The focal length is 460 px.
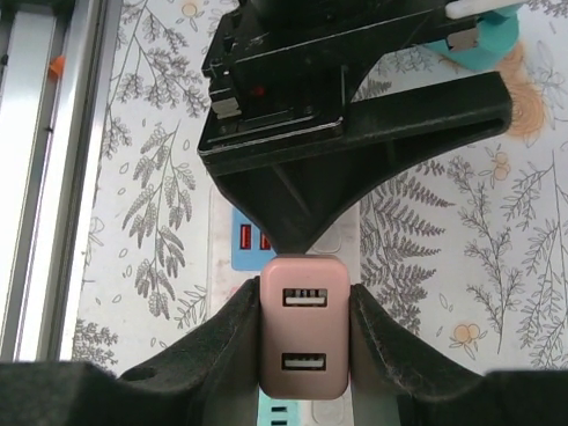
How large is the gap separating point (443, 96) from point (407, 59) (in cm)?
17.2

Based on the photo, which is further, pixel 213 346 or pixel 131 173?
pixel 131 173

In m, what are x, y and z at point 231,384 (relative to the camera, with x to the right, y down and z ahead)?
(-0.008, 0.025, 0.066)

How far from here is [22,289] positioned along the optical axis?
247 mm

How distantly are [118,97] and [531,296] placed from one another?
275 mm

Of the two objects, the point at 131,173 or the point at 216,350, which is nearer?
the point at 216,350

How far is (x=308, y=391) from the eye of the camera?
0.124 meters

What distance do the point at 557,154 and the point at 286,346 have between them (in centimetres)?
25.8

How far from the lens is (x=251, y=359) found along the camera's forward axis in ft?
0.273

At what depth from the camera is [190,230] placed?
25.9 centimetres

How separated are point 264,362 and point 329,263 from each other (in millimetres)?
35

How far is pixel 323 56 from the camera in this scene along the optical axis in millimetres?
145

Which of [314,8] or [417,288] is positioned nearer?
[314,8]

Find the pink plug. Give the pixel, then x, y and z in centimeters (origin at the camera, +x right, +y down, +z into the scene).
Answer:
[303, 358], at (0.6, 4.0, 12.4)

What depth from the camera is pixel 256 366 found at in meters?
0.091

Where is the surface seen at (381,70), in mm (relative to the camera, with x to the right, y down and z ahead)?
(62, -91, 292)

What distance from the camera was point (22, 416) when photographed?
0.108 feet

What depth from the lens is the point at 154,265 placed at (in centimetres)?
25.3
